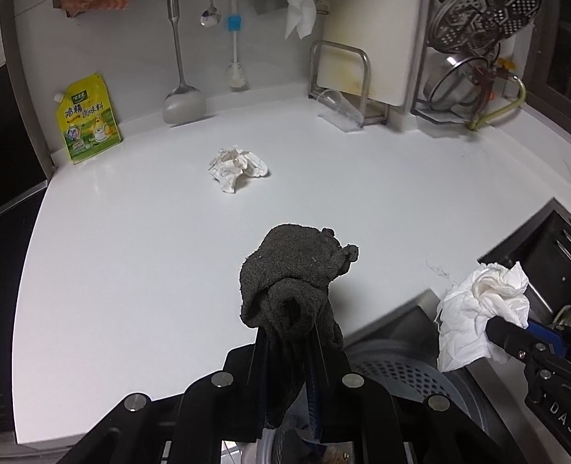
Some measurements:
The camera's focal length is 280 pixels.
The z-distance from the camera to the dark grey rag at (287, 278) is 4 inches.
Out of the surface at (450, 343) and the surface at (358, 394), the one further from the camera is the surface at (450, 343).
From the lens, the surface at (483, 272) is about 6 inches away.
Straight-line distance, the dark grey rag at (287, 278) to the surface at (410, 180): 15 inches.
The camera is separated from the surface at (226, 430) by 2 inches.
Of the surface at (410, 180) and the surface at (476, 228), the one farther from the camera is the surface at (410, 180).
